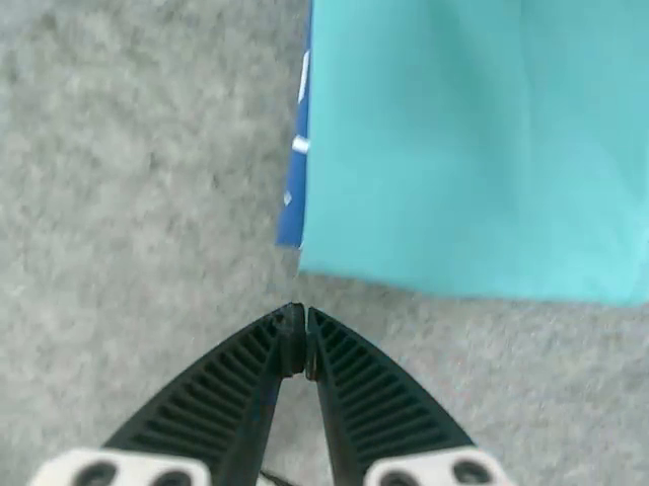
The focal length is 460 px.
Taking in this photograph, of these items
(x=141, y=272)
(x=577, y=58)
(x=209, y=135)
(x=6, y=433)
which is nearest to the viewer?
(x=577, y=58)

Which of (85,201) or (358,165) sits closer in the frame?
(358,165)

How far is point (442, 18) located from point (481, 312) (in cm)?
14.8

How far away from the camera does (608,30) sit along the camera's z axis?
168mm

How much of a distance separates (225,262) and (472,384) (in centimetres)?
15.3

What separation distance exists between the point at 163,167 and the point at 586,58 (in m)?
0.183

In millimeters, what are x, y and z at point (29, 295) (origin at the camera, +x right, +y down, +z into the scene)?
(-159, 27, 239)

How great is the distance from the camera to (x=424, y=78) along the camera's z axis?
17.4cm

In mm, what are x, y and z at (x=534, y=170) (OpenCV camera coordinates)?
(77, -28, 177)

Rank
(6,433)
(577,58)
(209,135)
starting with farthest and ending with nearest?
(6,433) > (209,135) > (577,58)

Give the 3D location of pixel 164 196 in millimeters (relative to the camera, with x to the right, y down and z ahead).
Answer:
(-82, -23, 221)

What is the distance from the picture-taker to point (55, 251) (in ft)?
0.756

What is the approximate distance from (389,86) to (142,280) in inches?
6.15

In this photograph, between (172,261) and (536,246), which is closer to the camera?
(536,246)

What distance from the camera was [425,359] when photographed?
0.834 ft

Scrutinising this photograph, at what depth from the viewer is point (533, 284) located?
0.624ft

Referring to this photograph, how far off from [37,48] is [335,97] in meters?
0.133

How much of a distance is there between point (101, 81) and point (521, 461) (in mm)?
308

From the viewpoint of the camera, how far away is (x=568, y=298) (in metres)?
0.193

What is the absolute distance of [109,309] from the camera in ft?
0.793

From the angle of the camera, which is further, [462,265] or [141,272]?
[141,272]

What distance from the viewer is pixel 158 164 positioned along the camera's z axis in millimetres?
216

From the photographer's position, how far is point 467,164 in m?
0.180
